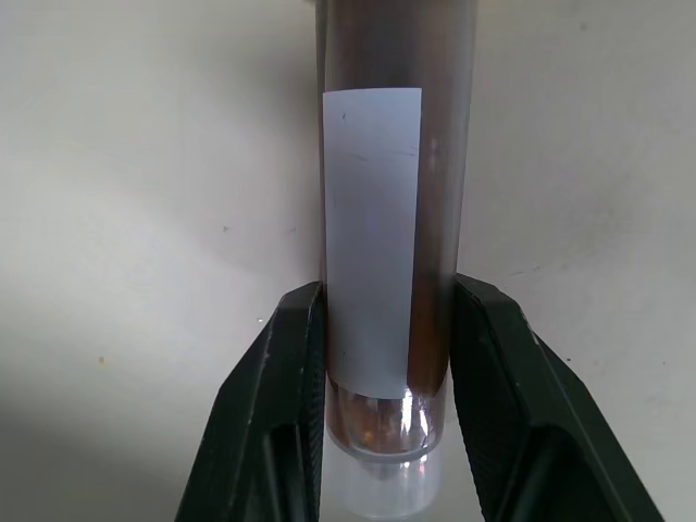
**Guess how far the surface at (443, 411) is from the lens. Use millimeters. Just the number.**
96

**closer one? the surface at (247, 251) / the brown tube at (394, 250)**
brown tube at (394, 250)

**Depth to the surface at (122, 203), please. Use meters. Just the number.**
0.111

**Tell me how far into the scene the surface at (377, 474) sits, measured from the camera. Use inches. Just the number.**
3.6

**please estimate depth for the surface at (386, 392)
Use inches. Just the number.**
3.3

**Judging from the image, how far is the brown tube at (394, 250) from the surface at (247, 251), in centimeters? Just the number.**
5.1

